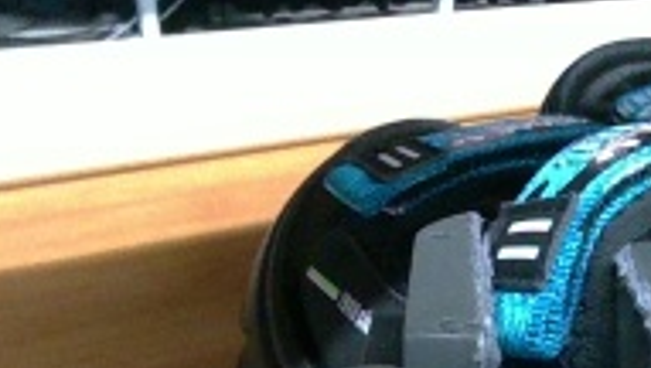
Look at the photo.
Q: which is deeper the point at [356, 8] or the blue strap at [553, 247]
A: From the camera's viewpoint, the farther of the point at [356, 8] and the blue strap at [553, 247] is the point at [356, 8].
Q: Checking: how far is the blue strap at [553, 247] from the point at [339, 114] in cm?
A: Taking depth into account, the blue strap at [553, 247] and the point at [339, 114] are 23.7 cm apart.
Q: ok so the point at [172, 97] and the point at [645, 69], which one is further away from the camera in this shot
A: Comparing the point at [172, 97] with the point at [645, 69], the object at greater depth is the point at [172, 97].
